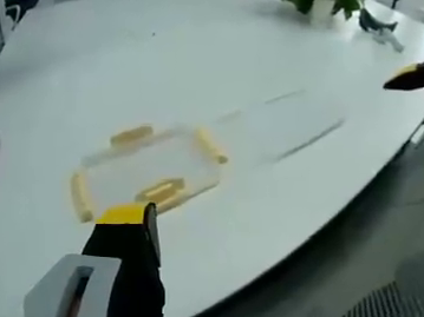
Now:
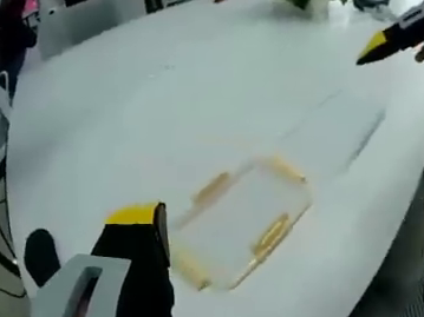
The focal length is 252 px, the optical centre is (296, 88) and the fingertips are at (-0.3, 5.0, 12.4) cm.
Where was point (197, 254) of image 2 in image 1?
[93, 190]
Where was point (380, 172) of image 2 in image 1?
[311, 176]
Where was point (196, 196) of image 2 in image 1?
[115, 137]
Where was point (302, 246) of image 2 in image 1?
[191, 220]
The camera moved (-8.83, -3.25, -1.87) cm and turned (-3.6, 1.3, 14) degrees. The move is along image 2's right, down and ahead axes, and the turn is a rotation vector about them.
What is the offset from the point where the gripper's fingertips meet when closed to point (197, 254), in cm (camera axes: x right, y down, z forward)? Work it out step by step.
In image 1: (93, 190)
Lens distortion: too large to triangulate
Depth by eye ≈ 22.7 cm
Right of the camera ≈ -11.6 cm
Down from the camera ≈ 19.3 cm
Offset = (right, down, depth) - fingertips = (-11.6, 19.3, 22.7) - (-0.3, 5.0, 12.4) = (-11.3, 14.3, 10.3) cm
Between the fingers? no
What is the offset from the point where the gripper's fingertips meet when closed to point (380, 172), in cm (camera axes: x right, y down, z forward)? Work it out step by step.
In image 1: (311, 176)
Lens distortion: too large to triangulate
Depth by eye ≈ 34.2 cm
Right of the camera ≈ 12.4 cm
Down from the camera ≈ 12.5 cm
Offset = (right, down, depth) - fingertips = (12.4, 12.5, 34.2) - (-0.3, 5.0, 12.4) = (12.7, 7.5, 21.8) cm
Between the fingers? no
